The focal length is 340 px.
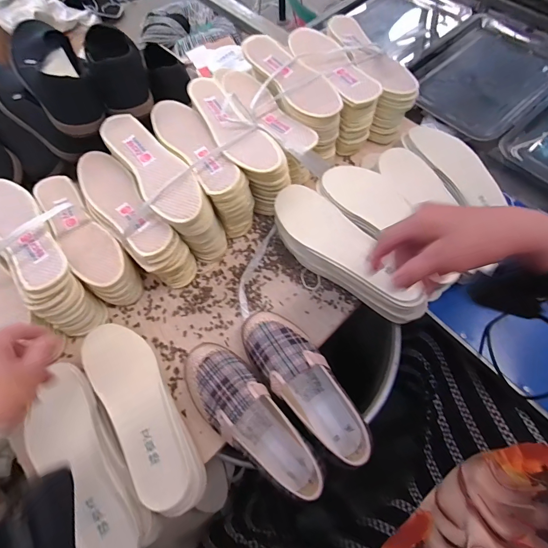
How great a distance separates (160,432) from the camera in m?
0.427

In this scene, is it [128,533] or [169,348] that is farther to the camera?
[169,348]

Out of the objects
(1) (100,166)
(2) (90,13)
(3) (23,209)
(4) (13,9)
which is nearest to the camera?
(3) (23,209)

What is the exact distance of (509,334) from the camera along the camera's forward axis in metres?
0.507

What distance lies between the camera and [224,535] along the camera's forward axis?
56.2 centimetres

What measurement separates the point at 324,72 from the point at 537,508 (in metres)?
0.660

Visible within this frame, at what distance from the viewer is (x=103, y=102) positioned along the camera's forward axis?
0.526 metres

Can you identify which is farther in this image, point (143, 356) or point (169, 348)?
point (169, 348)

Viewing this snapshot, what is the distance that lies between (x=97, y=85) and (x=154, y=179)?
0.615ft

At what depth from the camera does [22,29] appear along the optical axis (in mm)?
529

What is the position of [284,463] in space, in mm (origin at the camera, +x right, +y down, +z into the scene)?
(15, 250, 451)

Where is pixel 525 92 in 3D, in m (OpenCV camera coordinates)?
(0.603, -0.436, 0.793)

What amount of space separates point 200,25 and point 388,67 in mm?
1535

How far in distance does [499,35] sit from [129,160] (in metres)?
0.913

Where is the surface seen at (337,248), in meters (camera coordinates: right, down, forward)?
(0.093, -0.038, 0.492)

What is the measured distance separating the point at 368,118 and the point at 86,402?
2.058 feet

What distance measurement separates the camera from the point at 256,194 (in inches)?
21.56

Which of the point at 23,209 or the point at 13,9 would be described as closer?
the point at 23,209

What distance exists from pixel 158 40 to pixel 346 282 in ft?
6.048

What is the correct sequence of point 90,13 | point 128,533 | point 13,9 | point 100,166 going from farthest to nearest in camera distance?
1. point 90,13
2. point 13,9
3. point 100,166
4. point 128,533

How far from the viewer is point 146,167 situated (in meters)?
0.484

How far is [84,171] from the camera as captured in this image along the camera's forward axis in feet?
1.735

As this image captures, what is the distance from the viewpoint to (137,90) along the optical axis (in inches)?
21.34
